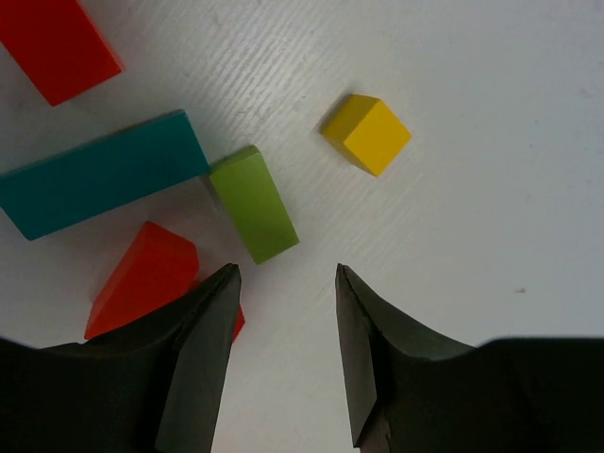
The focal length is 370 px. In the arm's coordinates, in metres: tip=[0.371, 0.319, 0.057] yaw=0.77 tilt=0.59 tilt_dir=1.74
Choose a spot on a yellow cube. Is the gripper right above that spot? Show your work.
Yellow cube: at (363, 129)
Going straight down, the gripper lands at: (266, 243)
Error right in the picture ~ 0.041 m
Error up in the picture ~ 0.052 m
Picture right, in the arm's axes = (cos(yaw), sin(yaw)) = (cos(0.77), sin(0.77)) = (0.718, 0.696)
Picture up, in the arm's axes = (-sin(yaw), cos(yaw)) = (-0.696, 0.718)
Move = error right * picture right + error up * picture up = 0.041 * (0.718, 0.696) + 0.052 * (-0.696, 0.718) = (-0.007, 0.066) m
Target = tip + move = (0.371, 0.319) + (-0.007, 0.066) = (0.364, 0.385) m
Length of the move = sqrt((-0.007)**2 + 0.066**2) = 0.066 m
Lined up (within 0.02 m)? 0.066 >= 0.02, so no
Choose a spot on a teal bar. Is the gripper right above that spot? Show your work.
Teal bar: at (51, 193)
Going straight down, the gripper lands at: (266, 243)
Error right in the picture ~ -0.082 m
Error up in the picture ~ 0.032 m
Picture right, in the arm's axes = (cos(yaw), sin(yaw)) = (cos(0.77), sin(0.77)) = (0.718, 0.696)
Picture up, in the arm's axes = (-sin(yaw), cos(yaw)) = (-0.696, 0.718)
Move = error right * picture right + error up * picture up = -0.082 * (0.718, 0.696) + 0.032 * (-0.696, 0.718) = (-0.081, -0.034) m
Target = tip + move = (0.371, 0.319) + (-0.081, -0.034) = (0.290, 0.285) m
Length of the move = sqrt((-0.081)**2 + (-0.034)**2) = 0.088 m
Lined up (within 0.02 m)? 0.088 >= 0.02, so no
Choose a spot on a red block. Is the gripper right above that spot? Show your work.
Red block: at (51, 37)
Going straight down, the gripper lands at: (266, 243)
Error right in the picture ~ -0.068 m
Error up in the picture ~ 0.084 m
Picture right, in the arm's axes = (cos(yaw), sin(yaw)) = (cos(0.77), sin(0.77)) = (0.718, 0.696)
Picture up, in the arm's axes = (-sin(yaw), cos(yaw)) = (-0.696, 0.718)
Move = error right * picture right + error up * picture up = -0.068 * (0.718, 0.696) + 0.084 * (-0.696, 0.718) = (-0.107, 0.013) m
Target = tip + move = (0.371, 0.319) + (-0.107, 0.013) = (0.264, 0.332) m
Length of the move = sqrt((-0.107)**2 + 0.013**2) = 0.108 m
Lined up (within 0.02 m)? 0.108 >= 0.02, so no
